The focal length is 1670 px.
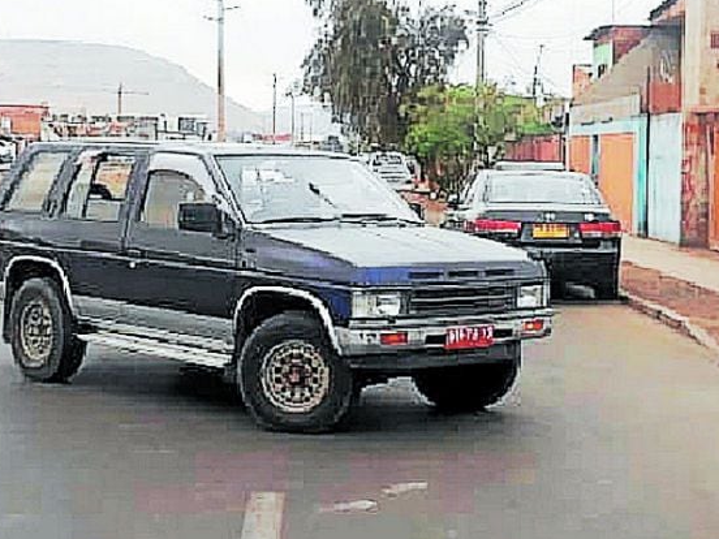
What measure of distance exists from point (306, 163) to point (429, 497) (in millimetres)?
3888

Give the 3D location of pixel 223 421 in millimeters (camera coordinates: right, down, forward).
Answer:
(-851, 948, 10437)

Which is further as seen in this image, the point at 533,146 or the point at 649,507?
the point at 533,146

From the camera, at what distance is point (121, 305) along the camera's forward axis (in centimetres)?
1139

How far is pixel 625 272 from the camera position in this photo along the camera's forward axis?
23.0 m

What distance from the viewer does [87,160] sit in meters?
12.1

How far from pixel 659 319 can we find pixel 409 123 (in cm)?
4237

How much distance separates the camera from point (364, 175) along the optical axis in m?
11.9

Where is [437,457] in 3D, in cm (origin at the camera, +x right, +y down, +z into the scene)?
(43, 105, 929)

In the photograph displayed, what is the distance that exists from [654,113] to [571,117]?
1101 cm

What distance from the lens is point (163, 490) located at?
829 centimetres

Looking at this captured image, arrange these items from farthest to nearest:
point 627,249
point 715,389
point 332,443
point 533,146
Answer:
point 533,146 → point 627,249 → point 715,389 → point 332,443

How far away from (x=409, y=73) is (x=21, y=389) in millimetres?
50991

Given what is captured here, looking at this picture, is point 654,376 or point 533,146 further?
point 533,146

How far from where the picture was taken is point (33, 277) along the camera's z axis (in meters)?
12.3

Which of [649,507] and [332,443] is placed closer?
[649,507]

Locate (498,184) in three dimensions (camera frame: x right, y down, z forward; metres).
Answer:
(1.68, -1.03, 20.22)

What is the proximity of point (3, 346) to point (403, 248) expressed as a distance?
17.4 ft

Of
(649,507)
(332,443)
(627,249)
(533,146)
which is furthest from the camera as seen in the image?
(533,146)

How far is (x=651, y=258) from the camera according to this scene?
26.2 metres

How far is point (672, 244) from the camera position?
29.8 m

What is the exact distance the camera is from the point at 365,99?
61.4m

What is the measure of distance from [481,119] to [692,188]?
14612 millimetres
